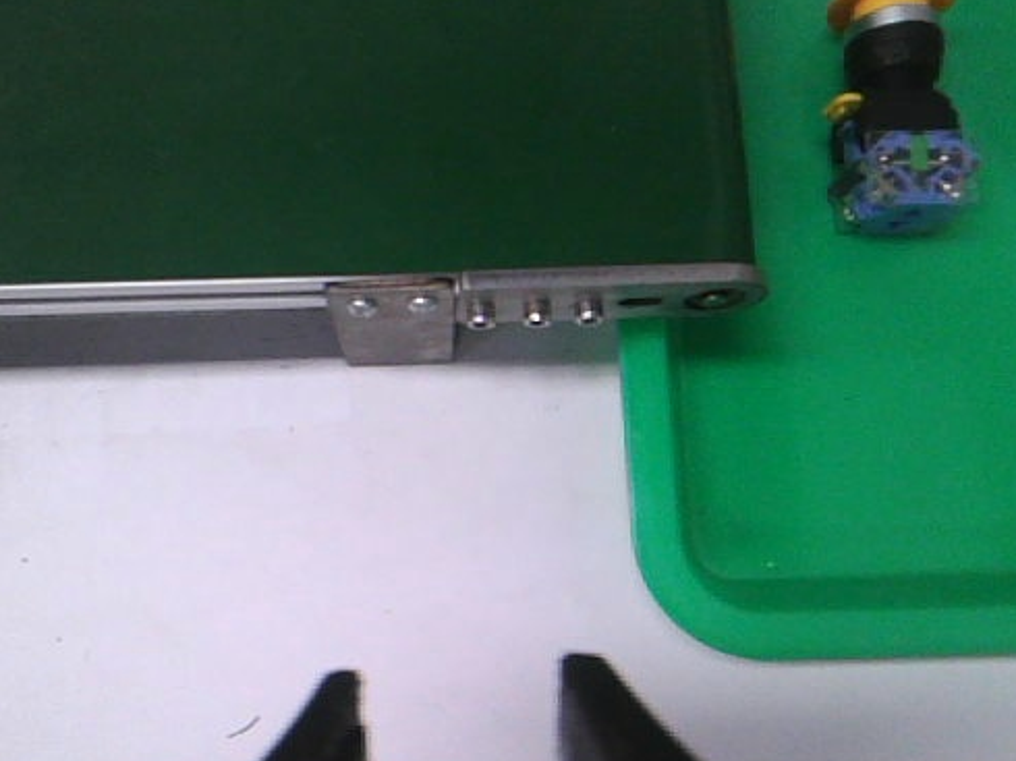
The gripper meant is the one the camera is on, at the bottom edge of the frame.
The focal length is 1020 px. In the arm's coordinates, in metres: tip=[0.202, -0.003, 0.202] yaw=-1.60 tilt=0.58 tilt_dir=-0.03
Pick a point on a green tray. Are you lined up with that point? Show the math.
Green tray: at (880, 457)
Going straight down, the gripper lands at: (478, 713)
Error right in the picture ≈ 0.128 m
Error up in the picture ≈ 0.077 m
Picture right, in the arm's axes = (cos(yaw), sin(yaw)) = (cos(-1.60), sin(-1.60)) = (-0.029, -1.000)
Picture up, in the arm's axes = (-sin(yaw), cos(yaw)) = (1.000, -0.029)
Move = error right * picture right + error up * picture up = 0.128 * (-0.029, -1.000) + 0.077 * (1.000, -0.029) = (0.073, -0.130) m
Target = tip + move = (0.202, -0.003) + (0.073, -0.130) = (0.275, -0.133) m
Distance to move = sqrt(0.073^2 + (-0.130)^2) = 0.149 m
Lined up (within 0.02 m)? 0.149 >= 0.02, so no
